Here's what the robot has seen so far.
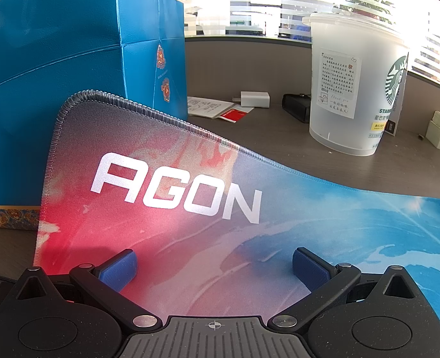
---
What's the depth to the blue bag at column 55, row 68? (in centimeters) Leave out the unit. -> 9.6
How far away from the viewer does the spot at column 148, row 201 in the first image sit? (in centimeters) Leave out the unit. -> 14.9
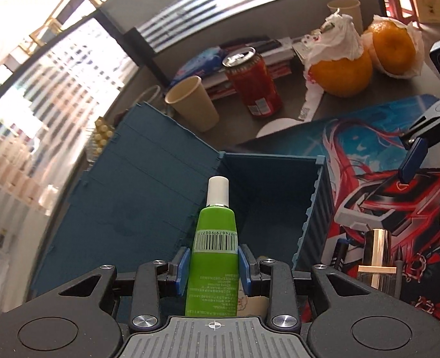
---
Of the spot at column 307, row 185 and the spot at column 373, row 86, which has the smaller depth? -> spot at column 307, row 185
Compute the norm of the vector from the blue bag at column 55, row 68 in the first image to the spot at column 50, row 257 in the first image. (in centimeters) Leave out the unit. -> 12.4
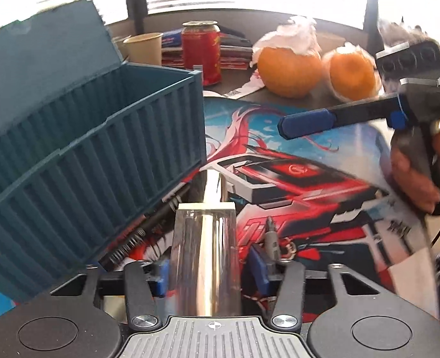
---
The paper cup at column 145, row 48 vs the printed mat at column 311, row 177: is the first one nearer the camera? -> Nope
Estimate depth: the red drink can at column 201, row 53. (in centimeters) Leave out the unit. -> 34.0
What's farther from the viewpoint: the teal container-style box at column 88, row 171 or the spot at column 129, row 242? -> spot at column 129, row 242
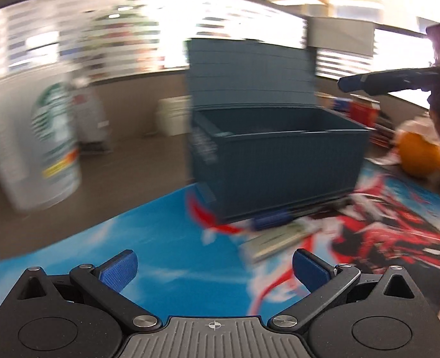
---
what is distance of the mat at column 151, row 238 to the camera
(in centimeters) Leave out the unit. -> 22.5
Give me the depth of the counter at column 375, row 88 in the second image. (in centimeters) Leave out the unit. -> 30.6
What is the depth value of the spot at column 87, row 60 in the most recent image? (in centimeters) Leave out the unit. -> 37.3
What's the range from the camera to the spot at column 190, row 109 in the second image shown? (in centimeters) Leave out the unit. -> 40.8
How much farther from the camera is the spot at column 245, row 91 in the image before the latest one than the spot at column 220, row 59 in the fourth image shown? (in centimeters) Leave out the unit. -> 6.3
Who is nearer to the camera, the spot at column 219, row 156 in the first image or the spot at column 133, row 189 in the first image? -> spot at column 133, row 189 in the first image
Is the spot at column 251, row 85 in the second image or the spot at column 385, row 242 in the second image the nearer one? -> spot at column 385, row 242 in the second image
